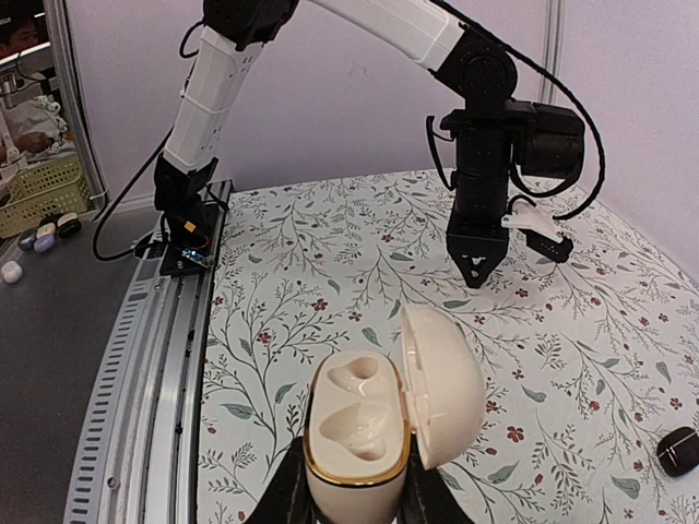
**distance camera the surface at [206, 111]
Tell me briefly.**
The z-distance from the camera to the surface at [206, 111] is 39.8 centimetres.

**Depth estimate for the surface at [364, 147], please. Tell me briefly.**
In this image, the depth of the surface at [364, 147] is roughly 76.3 centimetres.

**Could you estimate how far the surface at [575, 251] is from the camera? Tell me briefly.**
The range from the camera to the surface at [575, 251] is 49.7 centimetres.

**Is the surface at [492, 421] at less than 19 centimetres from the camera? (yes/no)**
no

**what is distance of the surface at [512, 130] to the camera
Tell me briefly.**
The surface at [512, 130] appears at a camera distance of 30.7 centimetres.

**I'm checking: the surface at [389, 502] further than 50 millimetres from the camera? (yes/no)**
yes

